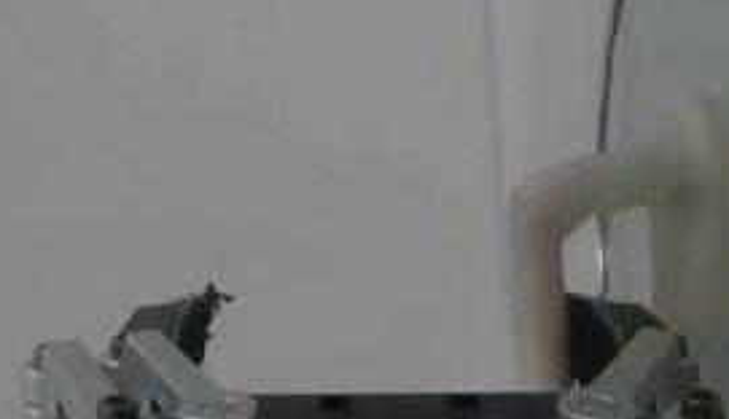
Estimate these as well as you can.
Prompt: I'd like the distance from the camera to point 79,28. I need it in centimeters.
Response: 51.8

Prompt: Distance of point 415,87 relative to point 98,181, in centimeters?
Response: 20.0

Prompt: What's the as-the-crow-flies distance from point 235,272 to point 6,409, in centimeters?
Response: 16.2

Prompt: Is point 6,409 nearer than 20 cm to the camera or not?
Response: no

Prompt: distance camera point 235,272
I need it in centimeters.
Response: 54.6

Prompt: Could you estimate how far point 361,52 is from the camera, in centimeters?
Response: 53.2

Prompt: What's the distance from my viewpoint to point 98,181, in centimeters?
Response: 53.2

